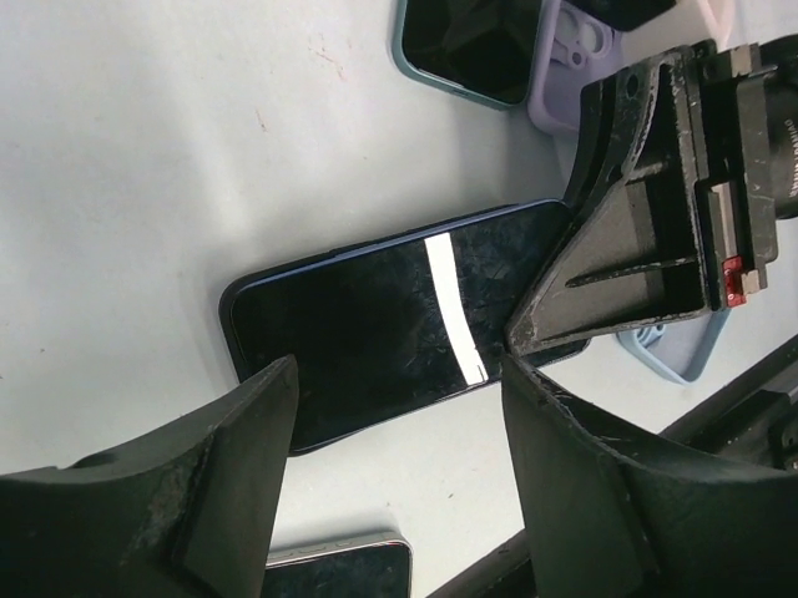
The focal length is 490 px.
Q: To bring the blue-edged phone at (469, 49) into line with the stationary gripper, toward which side of the picture should it be moved?
A: left
Q: Which lateral direction decreases the gripper's distance from the purple case at (577, 52)?
A: right
Q: Is 9 centimeters forward too far, in the sense that the gripper's fingertips would go past the purple case at (577, 52)? (yes/no)
A: no
